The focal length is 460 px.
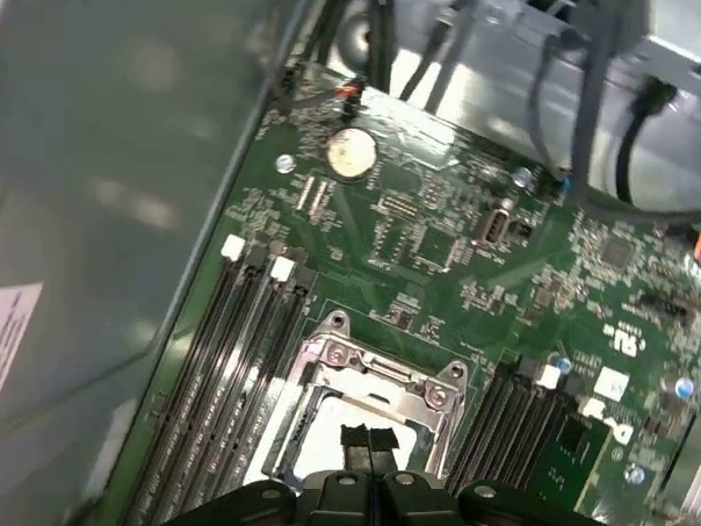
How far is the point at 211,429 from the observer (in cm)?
19.3

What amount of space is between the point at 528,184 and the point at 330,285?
9.6 centimetres

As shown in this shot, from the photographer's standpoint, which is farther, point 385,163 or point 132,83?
point 385,163

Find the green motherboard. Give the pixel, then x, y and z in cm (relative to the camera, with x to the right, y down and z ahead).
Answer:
(459,244), at (4.7, -0.8, 19.9)

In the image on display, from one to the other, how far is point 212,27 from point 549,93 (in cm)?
16.0

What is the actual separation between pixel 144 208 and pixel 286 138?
8.5 cm

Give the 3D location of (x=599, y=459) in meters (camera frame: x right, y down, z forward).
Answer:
(0.093, 0.073, 0.170)

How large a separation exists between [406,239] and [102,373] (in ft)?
0.411

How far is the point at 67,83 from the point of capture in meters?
0.075

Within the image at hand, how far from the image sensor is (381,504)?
0.367ft

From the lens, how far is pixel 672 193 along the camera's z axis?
21.8 cm

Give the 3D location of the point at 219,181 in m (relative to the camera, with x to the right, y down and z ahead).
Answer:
(-0.052, -0.033, 0.184)

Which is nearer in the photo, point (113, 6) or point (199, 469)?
point (113, 6)

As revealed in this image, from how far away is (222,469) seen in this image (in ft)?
0.640

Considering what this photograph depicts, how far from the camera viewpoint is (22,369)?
0.320 ft

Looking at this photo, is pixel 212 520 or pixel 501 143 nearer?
pixel 212 520

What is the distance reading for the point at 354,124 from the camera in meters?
0.196

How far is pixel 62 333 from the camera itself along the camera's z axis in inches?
4.27
